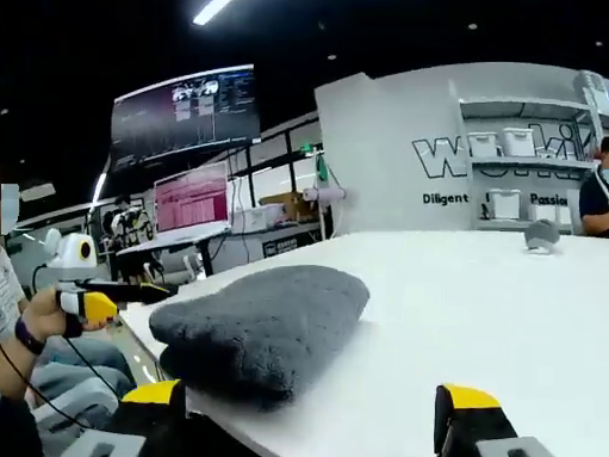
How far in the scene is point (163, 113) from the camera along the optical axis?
77.5 cm

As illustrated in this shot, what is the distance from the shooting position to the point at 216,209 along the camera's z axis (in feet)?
2.816

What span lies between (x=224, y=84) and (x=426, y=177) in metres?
2.371

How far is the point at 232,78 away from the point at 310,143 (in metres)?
3.179

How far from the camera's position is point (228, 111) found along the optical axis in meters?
0.826

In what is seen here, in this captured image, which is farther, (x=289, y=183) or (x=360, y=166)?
(x=289, y=183)

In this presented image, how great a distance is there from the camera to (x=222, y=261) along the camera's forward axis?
8.754ft

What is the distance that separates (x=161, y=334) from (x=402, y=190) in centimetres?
284.3

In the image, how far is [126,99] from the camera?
731mm

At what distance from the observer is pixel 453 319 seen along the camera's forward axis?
254mm

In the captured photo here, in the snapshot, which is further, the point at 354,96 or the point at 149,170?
the point at 354,96

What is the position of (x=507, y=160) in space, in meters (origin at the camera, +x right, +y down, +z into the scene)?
(1.609, -0.634, 1.500)

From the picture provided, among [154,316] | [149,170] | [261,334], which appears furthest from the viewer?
[149,170]

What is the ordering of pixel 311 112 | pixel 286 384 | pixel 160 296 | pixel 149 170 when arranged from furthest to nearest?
pixel 311 112 → pixel 149 170 → pixel 160 296 → pixel 286 384

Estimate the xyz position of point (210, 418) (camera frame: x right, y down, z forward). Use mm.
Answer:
(-80, 152, 153)

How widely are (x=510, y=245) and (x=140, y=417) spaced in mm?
909

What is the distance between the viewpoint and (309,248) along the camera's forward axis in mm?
971

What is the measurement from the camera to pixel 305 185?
403.9cm

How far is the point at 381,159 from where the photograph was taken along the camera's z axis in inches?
108.11

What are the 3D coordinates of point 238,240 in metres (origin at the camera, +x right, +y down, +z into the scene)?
(-0.659, 0.110, 2.479)

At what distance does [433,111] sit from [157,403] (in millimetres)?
3075

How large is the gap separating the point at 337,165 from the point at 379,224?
0.871 meters

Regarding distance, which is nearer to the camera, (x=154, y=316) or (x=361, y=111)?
(x=154, y=316)
